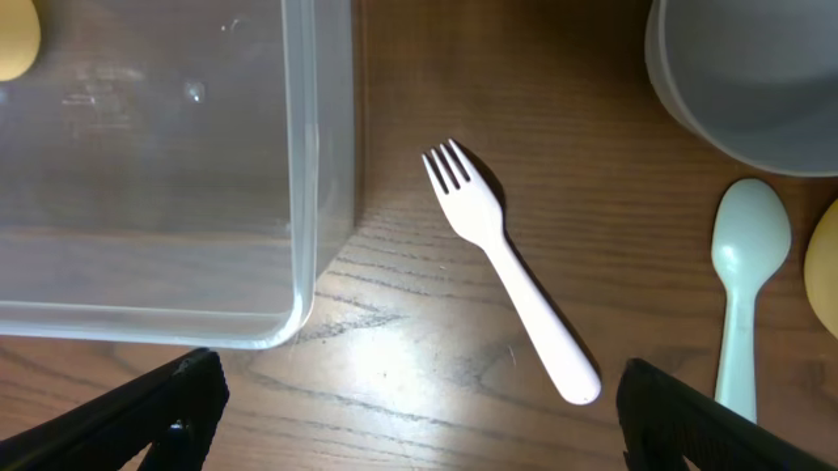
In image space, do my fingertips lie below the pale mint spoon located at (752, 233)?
Yes.
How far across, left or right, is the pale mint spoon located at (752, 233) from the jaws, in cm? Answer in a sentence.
To line the gripper up with the pale mint spoon located at (752, 233), it needs to move 15.8 cm right.
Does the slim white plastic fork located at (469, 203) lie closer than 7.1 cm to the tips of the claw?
No
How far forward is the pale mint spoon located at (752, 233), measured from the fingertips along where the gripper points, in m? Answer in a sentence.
Counting only the direction the gripper points, the pale mint spoon located at (752, 233) is ahead of the jaw tips by 0.109 m.
